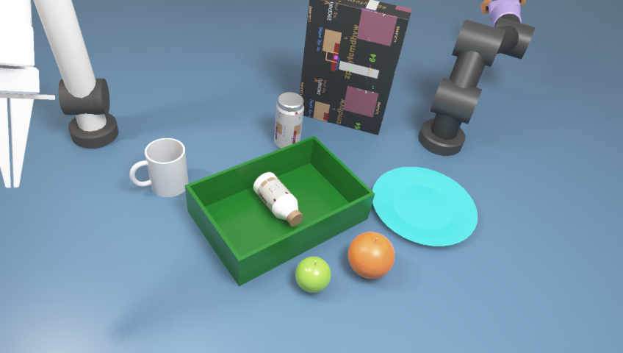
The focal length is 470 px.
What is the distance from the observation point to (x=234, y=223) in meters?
0.911

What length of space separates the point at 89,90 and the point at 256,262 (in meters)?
0.496

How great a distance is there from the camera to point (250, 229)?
0.905 m

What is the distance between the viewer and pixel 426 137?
44.32 inches

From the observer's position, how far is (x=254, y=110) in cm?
118.1

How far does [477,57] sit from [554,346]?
23.71 inches

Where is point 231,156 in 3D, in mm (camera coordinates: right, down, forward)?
(-180, -45, 1052)

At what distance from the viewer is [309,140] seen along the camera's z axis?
1005mm

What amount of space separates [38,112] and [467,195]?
3.252 ft

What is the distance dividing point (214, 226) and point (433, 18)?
124.5 cm

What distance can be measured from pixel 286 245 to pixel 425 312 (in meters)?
0.268

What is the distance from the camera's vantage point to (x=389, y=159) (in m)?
1.103

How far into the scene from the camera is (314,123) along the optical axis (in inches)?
46.01

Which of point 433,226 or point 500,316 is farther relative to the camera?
point 433,226

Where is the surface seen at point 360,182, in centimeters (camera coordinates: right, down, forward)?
(9.6, 1.2, 92.7)

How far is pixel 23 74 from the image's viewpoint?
1.905 ft

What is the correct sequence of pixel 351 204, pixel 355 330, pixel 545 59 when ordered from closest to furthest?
pixel 355 330 < pixel 351 204 < pixel 545 59

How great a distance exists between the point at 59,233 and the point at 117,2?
94.9 centimetres

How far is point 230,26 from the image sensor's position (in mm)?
1482

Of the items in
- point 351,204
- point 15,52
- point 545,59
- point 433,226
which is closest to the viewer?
point 15,52

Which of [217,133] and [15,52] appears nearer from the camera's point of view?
[15,52]

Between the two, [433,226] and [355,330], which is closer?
[355,330]

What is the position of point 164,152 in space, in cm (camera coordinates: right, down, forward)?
(-29.9, -4.8, 95.4)
